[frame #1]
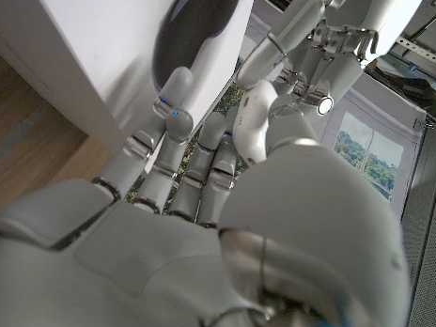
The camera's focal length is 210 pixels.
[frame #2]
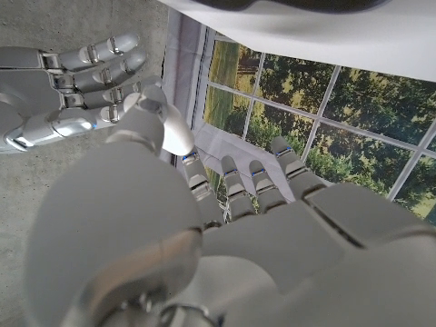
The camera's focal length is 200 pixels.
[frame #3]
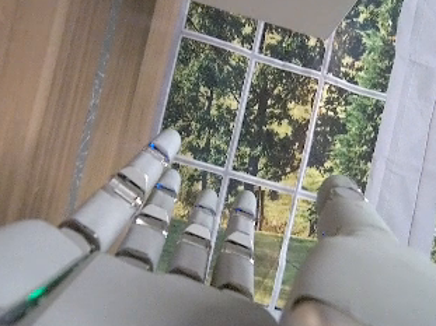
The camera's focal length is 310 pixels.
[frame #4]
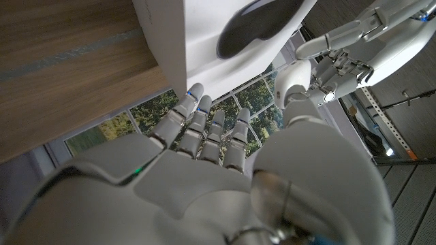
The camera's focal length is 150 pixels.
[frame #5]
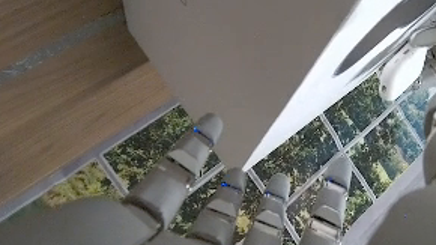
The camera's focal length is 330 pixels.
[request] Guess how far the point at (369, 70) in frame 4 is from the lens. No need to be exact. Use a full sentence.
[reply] The point at (369, 70) in frame 4 sits 19 cm from the camera.
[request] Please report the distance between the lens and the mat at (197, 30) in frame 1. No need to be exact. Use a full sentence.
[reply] The estimated depth of the mat at (197, 30) in frame 1 from the camera is 19 cm.
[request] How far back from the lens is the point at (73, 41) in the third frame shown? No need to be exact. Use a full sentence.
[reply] The point at (73, 41) in the third frame shown sits 23 cm from the camera.
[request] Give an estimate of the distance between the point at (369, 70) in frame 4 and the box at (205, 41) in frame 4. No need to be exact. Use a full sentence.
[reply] The distance from the point at (369, 70) in frame 4 to the box at (205, 41) in frame 4 is 20 cm.
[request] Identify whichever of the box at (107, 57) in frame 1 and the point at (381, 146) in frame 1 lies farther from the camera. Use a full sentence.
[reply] Of the pair the box at (107, 57) in frame 1 and the point at (381, 146) in frame 1, the one farther out is the point at (381, 146) in frame 1.
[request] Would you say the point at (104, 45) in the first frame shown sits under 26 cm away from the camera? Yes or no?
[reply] Yes.
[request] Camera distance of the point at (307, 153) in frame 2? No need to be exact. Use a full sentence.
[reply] The scene depth at the point at (307, 153) in frame 2 is 53 cm.
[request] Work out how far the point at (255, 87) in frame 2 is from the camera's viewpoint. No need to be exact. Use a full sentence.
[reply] The camera is separated from the point at (255, 87) in frame 2 by 60 cm.
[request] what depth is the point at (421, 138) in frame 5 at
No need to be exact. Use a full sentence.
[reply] The point at (421, 138) in frame 5 appears at a camera distance of 74 cm.
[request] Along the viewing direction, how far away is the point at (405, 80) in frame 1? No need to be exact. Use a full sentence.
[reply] Along the camera's viewing axis, the point at (405, 80) in frame 1 is 184 cm out.
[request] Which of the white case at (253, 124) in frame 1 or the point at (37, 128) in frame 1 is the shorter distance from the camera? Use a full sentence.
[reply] The nearer to the camera, of the white case at (253, 124) in frame 1 and the point at (37, 128) in frame 1, is the white case at (253, 124) in frame 1.
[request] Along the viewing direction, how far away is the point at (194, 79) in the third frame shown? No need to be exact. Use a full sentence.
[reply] The z-distance from the camera to the point at (194, 79) in the third frame shown is 56 cm.
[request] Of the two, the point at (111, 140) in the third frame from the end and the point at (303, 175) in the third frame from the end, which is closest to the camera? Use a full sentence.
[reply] When the point at (111, 140) in the third frame from the end and the point at (303, 175) in the third frame from the end are compared by distance to the camera, the closer is the point at (111, 140) in the third frame from the end.
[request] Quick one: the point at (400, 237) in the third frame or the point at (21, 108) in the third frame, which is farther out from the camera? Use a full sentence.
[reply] Looking at the point at (21, 108) in the third frame and the point at (400, 237) in the third frame, the one further back is the point at (400, 237) in the third frame.
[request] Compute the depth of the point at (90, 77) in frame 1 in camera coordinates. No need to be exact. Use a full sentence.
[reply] Seen from the camera, the point at (90, 77) in frame 1 lies at a depth of 11 cm.
